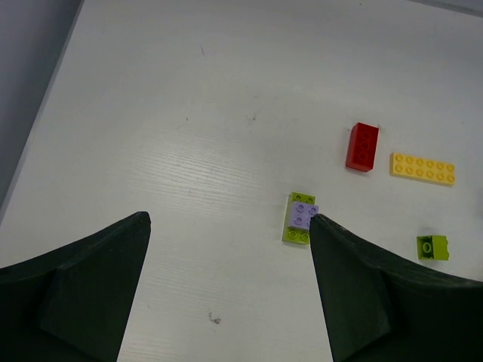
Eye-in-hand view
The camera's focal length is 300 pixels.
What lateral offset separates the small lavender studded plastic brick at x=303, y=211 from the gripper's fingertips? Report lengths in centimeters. 8.4 cm right
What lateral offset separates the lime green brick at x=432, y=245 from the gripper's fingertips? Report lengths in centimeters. 26.1 cm right
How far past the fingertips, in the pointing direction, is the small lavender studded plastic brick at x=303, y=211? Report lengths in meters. Approximately 0.124 m
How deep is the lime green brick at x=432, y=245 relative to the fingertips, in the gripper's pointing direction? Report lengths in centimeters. Approximately 10.3 cm
